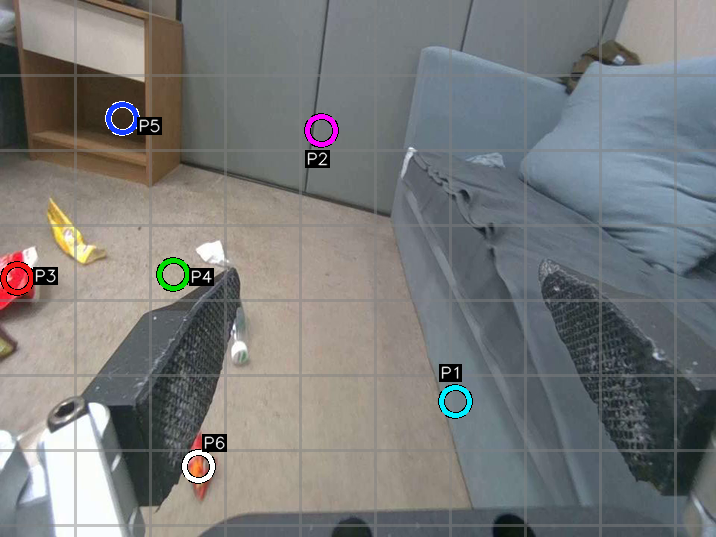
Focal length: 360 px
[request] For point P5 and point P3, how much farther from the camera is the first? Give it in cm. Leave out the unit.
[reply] 69.0
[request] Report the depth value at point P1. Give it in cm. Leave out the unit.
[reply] 66.9
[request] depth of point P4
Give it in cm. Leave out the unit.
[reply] 79.1
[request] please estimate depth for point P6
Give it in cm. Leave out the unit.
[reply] 48.6
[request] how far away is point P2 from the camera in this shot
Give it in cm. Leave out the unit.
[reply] 135.9
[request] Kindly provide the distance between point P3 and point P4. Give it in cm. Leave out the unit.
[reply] 25.2
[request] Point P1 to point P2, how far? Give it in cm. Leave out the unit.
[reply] 95.7
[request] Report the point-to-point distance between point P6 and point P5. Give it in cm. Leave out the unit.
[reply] 121.5
